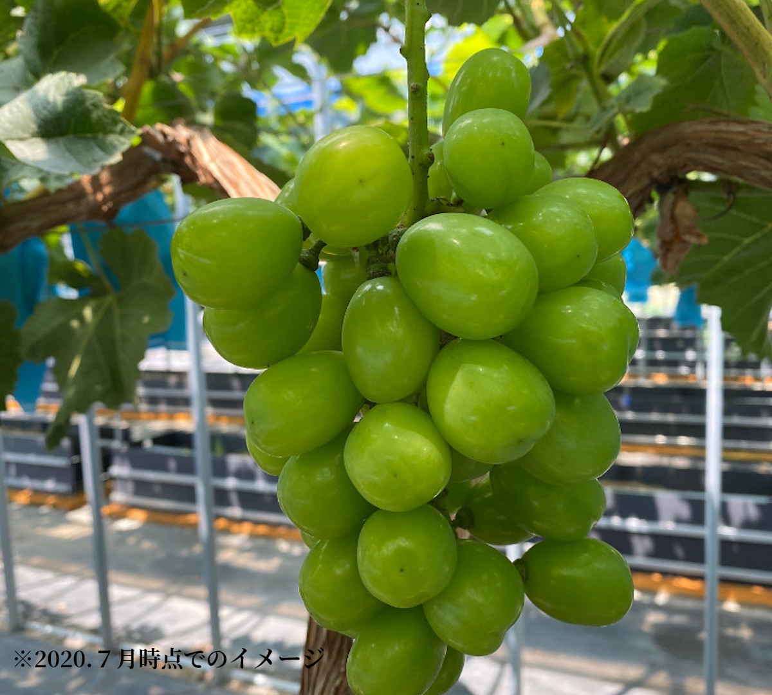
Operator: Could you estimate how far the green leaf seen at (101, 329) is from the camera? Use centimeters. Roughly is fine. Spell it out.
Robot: Sixty-four centimetres
